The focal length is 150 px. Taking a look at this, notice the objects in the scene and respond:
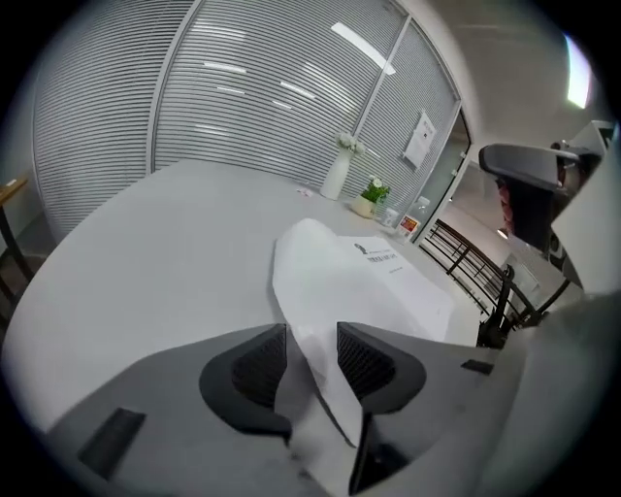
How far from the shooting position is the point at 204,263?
15.7cm

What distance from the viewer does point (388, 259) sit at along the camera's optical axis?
30.8 cm

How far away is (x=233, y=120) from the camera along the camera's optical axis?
0.537 m

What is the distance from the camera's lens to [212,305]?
0.123 m

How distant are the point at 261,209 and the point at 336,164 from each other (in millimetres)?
476

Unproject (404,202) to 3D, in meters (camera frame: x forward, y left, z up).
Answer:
(1.455, -1.050, 0.524)

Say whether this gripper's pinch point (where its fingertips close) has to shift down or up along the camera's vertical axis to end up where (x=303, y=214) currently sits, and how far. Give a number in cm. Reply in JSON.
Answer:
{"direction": "up", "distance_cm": 14.8}

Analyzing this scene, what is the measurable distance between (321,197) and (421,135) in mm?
1261

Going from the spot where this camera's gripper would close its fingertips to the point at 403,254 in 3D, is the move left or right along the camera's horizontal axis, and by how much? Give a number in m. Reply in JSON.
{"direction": "right", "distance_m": 0.284}

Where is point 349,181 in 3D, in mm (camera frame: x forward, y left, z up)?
(1039, -293, 516)

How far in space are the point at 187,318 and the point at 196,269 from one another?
6.3 centimetres

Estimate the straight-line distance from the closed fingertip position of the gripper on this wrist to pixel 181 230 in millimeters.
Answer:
235

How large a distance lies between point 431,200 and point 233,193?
2.756 m

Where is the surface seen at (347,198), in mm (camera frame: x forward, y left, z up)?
(932, -243, 335)

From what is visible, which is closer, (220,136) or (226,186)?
(226,186)

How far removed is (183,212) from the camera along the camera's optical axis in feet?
0.713

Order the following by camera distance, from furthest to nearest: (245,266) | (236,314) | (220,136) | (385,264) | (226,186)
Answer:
(220,136), (226,186), (385,264), (245,266), (236,314)

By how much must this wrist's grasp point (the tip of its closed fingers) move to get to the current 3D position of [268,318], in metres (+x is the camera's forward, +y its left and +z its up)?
(0.026, 0.051, -0.018)

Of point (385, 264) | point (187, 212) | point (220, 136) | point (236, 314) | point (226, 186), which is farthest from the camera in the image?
point (220, 136)

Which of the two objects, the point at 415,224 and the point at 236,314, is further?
the point at 415,224

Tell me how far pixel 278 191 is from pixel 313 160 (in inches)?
20.01

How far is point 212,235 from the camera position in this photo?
201 mm

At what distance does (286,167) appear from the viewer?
809 millimetres

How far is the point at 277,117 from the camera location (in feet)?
1.996

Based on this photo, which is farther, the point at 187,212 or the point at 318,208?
the point at 318,208

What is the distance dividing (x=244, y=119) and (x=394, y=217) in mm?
891

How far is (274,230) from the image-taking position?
0.272 metres
